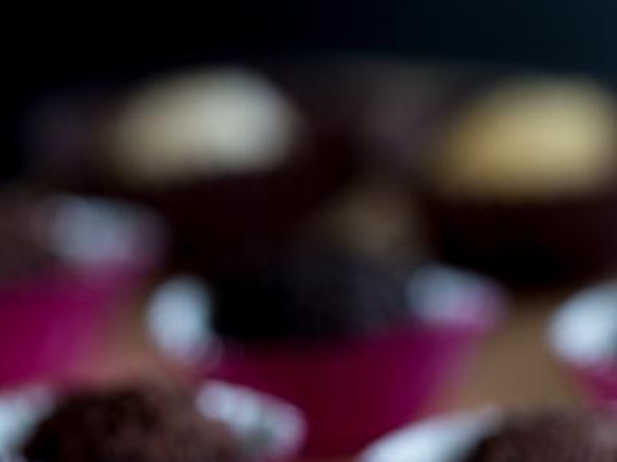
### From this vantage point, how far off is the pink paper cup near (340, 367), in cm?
about 44.3 centimetres

